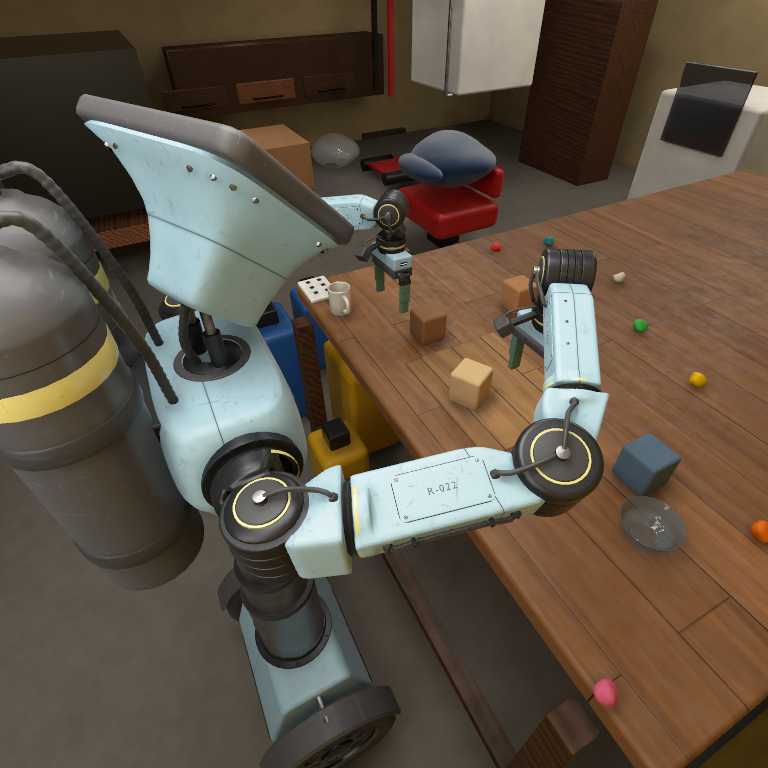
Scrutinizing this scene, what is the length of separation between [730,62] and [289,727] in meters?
5.39

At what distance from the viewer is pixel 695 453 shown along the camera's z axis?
1.04m

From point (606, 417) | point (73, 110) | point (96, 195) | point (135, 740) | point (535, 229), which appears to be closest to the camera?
point (606, 417)

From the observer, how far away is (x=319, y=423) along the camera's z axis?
1897 mm

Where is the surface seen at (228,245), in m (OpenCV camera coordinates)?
(-0.167, -0.149, 0.504)

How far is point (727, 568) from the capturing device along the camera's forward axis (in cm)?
84.6

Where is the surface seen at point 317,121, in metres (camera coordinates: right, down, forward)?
(-0.793, -3.131, 5.605)

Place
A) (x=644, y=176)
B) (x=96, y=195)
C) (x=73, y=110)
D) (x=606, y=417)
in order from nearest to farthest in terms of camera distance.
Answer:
(x=606, y=417)
(x=73, y=110)
(x=96, y=195)
(x=644, y=176)

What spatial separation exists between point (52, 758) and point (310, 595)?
1012 mm

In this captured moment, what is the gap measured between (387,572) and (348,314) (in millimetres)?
947

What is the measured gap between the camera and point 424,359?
1.30m

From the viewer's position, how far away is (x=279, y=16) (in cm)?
484.0

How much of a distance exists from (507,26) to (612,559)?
3892 mm

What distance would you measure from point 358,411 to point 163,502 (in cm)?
133.4

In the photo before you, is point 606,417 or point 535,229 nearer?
point 606,417

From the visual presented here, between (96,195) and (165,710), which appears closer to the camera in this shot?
(165,710)

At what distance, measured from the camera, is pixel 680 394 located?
118.5 centimetres

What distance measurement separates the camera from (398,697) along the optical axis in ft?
4.66

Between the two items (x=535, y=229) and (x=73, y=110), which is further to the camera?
(x=73, y=110)

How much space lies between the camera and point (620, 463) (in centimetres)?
97.2

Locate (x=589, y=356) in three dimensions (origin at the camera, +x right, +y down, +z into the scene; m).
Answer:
(0.252, -0.034, 0.576)

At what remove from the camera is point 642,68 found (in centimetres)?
451.4

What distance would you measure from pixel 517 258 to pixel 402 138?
5.00 metres
